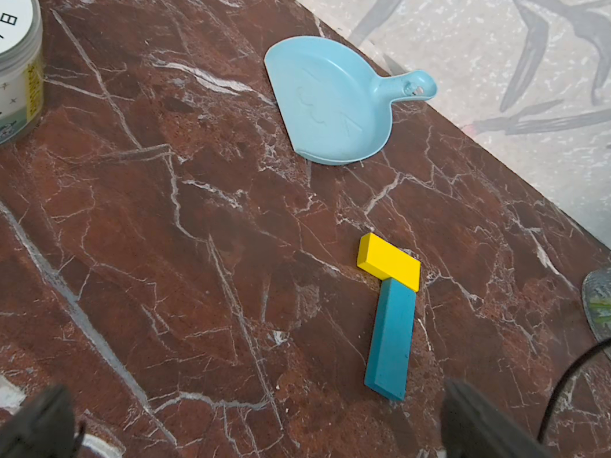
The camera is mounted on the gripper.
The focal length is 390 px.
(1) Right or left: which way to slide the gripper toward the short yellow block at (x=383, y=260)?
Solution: right
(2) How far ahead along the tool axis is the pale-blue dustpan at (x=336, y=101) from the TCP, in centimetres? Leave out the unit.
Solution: 36.8
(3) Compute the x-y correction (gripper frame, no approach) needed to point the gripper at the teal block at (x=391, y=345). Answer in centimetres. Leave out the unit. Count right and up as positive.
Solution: (+11.4, -17.3)
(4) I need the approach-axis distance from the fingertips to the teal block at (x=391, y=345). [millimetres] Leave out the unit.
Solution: 171
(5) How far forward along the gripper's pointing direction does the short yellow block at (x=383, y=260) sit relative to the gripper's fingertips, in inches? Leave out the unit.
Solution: 9.0
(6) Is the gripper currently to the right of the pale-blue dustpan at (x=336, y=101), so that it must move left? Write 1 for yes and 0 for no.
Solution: 0
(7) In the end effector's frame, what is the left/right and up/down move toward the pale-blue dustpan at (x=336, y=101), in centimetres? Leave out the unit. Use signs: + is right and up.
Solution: (+9.3, -3.5)
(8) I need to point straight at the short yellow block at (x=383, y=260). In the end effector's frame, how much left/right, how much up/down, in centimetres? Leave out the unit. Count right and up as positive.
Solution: (+11.8, -13.5)
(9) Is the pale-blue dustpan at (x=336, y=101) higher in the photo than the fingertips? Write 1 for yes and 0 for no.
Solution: 1
